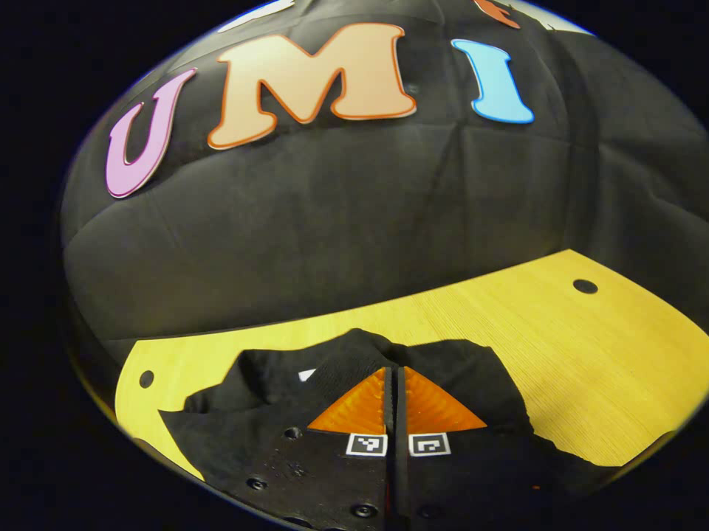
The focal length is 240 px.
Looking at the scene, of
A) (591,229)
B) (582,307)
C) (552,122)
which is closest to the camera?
(582,307)

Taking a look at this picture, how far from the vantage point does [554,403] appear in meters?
0.127

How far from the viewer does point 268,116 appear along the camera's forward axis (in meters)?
0.256

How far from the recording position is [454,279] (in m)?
0.416

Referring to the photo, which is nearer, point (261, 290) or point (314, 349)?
point (314, 349)

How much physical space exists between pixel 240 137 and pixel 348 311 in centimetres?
35.4

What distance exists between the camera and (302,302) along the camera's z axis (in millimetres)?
386

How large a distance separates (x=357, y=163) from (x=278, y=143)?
122 mm

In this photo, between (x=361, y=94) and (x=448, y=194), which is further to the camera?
(x=448, y=194)

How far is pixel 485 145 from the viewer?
301mm

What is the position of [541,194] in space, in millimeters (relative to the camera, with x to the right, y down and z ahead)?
(395, -182, 364)

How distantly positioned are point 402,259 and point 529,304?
0.744 ft

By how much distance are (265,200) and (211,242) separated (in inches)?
4.65

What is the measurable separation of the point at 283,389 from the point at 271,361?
0.056 metres

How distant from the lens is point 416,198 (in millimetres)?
333

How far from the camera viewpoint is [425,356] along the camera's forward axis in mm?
234

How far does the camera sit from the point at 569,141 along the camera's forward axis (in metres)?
0.300

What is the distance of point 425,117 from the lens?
27.7 cm

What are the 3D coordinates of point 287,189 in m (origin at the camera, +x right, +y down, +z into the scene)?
(-0.099, -0.121, 0.308)

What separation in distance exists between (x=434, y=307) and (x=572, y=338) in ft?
0.723

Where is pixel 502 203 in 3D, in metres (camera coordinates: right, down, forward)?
(0.272, -0.137, 0.360)

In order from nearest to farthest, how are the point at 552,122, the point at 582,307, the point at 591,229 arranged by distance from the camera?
the point at 582,307 → the point at 552,122 → the point at 591,229
